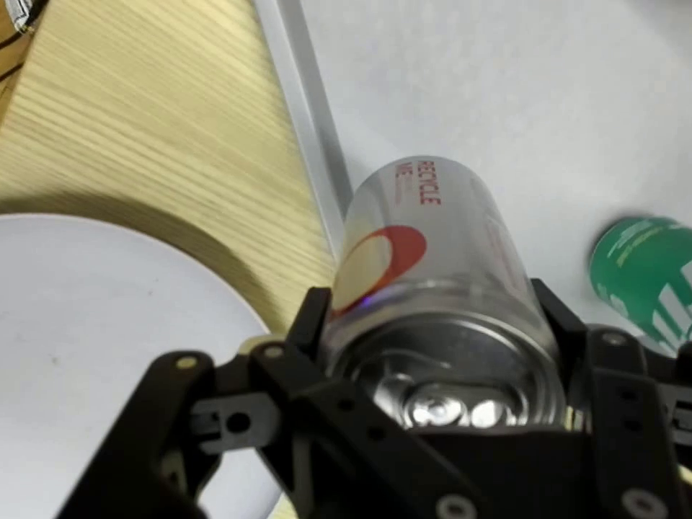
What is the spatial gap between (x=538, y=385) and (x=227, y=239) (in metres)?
0.194

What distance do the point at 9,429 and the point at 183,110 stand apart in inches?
8.46

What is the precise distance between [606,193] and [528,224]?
4.5 centimetres

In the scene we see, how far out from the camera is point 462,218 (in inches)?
6.18

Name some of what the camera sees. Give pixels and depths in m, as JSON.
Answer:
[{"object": "plate", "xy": [31, 338], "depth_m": 0.283}, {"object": "silver can", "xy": [431, 260], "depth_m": 0.135}, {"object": "green Sprite can", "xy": [674, 277], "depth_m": 0.257}]

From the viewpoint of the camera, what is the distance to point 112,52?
0.242m

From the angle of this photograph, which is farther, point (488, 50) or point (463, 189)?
point (488, 50)

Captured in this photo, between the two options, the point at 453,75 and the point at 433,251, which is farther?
the point at 453,75

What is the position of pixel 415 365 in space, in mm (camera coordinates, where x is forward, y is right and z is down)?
(124, 16, 25)

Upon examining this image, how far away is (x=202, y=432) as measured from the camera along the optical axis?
0.310 ft

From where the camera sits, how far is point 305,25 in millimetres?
247

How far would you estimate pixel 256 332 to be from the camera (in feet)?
0.954

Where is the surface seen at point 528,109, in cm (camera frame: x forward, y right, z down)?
(27.7, 9.4, -7.8)

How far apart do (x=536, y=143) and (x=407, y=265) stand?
183 mm

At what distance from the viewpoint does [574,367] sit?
0.129 m

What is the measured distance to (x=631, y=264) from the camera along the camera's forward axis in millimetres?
280

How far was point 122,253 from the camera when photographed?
0.263 meters

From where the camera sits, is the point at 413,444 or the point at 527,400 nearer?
the point at 413,444
